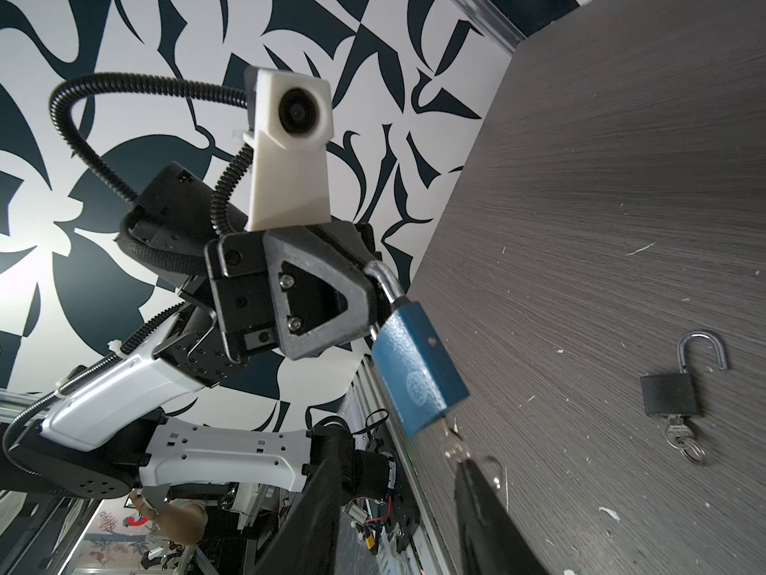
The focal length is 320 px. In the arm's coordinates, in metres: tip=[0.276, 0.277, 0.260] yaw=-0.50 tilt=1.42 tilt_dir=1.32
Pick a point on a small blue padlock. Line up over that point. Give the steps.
Small blue padlock: pixel (418, 372)
Where the gripper would land: (753, 560)
Offset right in the picture ≈ 0.014 m, ignoring height (the point only appears left of the landing spot because of the viewpoint)
Offset up in the picture ≈ 0.025 m
Picture right, in the arm's axes = (cos(yaw), sin(yaw)) = (cos(-0.50), sin(-0.50)) = (0.878, -0.479)
Picture up, in the arm's axes = (-sin(yaw), cos(yaw)) = (0.479, 0.878)
Move = offset right * picture right + offset up * picture up = 0.014 * (0.878, -0.479) + 0.025 * (0.479, 0.878) = (0.024, 0.015) m
Goal = tip + move = (0.276, 0.277) + (0.024, 0.015) = (0.300, 0.292) m
Length of the move = sqrt(0.024^2 + 0.015^2) = 0.028 m
Lined up before moving (within 0.02 m)? 0.028 >= 0.02, so no
